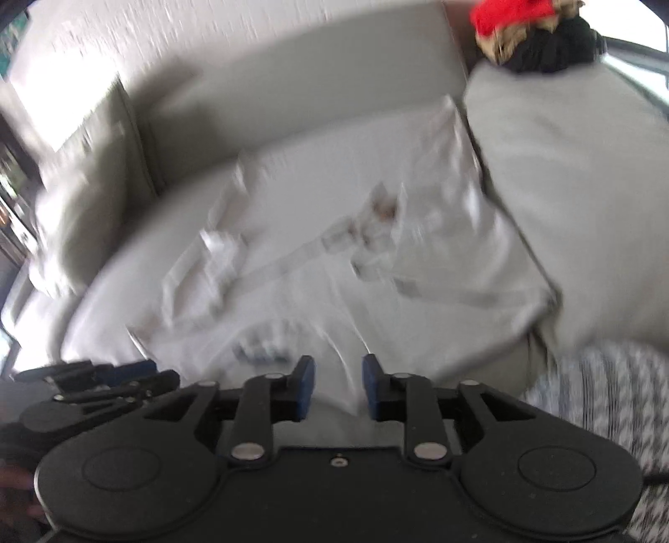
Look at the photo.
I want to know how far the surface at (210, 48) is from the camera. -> Looks like 62.2 centimetres.
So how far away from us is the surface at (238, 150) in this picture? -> Somewhere near 69.3 centimetres.
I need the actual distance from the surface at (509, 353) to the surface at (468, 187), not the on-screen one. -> Roughly 21.1 centimetres in a straight line.
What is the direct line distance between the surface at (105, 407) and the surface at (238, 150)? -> 70.3 centimetres
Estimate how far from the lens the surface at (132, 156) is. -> 69.7 centimetres.
